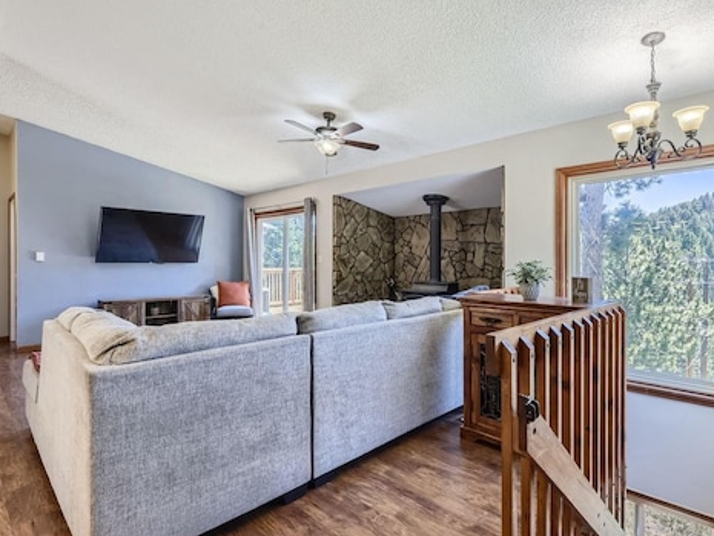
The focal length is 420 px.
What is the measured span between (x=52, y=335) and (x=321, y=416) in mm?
1467

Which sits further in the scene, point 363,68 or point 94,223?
point 94,223

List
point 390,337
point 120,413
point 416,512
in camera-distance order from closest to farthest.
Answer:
point 120,413, point 416,512, point 390,337

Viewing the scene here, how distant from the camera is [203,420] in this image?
187cm

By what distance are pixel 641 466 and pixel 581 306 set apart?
1.61m

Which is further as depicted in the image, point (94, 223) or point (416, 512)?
point (94, 223)

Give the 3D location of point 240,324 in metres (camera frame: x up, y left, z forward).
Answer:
(-0.28, 0.57, 2.12)

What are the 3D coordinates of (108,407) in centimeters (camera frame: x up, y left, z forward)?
(-52, 92, 164)

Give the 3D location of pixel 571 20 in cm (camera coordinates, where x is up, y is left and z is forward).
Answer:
(135, -118, 222)

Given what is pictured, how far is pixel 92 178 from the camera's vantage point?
6132 millimetres

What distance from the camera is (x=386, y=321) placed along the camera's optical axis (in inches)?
107

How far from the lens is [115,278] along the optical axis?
6.39 m

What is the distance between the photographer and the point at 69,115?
5.14 m

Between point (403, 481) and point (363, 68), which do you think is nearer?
point (403, 481)

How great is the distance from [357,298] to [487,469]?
3.80 metres

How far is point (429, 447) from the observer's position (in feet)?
9.10

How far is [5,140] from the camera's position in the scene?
20.9 ft

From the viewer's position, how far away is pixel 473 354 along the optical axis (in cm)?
286

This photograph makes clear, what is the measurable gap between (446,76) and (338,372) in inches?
86.8

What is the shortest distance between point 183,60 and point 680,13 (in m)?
3.32

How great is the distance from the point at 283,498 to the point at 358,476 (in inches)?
17.8

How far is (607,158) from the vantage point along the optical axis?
125 inches

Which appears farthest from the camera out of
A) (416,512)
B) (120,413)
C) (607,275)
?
(607,275)
